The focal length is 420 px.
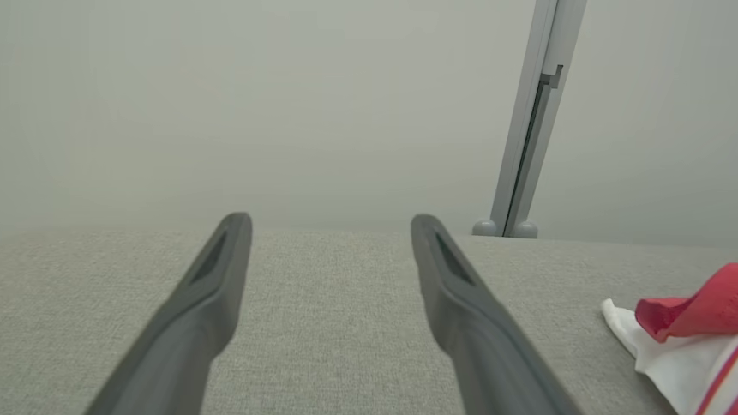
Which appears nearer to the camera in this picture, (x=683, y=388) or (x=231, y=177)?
(x=683, y=388)

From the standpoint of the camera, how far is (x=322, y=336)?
27.8cm

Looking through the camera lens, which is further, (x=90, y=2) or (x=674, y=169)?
(x=674, y=169)

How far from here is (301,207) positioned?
70.9 cm

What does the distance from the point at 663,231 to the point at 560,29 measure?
0.406m

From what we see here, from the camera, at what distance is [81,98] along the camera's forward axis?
61.4 cm

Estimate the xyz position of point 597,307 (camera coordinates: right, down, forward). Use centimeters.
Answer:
(17.3, 7.6, 32.7)

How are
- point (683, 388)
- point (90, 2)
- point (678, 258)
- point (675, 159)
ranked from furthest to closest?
point (675, 159), point (90, 2), point (678, 258), point (683, 388)

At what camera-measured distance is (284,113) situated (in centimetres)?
63.9

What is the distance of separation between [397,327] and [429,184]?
434 millimetres

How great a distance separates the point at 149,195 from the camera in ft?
2.265

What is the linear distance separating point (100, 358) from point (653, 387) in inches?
13.29

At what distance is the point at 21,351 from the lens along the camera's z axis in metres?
0.248

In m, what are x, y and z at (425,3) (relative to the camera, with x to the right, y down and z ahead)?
(0.079, -0.284, 0.581)

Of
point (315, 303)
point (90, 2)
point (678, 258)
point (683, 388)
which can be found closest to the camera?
point (683, 388)

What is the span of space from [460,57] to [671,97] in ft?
1.090

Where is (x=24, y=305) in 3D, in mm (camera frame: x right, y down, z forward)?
(-254, 73, 289)

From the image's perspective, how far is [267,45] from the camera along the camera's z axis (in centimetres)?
59.6

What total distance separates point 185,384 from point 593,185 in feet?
2.492

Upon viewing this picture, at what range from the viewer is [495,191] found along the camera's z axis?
27.96 inches

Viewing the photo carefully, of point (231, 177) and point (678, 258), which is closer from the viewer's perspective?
point (678, 258)

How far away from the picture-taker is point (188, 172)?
67.5 cm

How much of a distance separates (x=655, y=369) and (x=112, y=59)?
0.719 meters
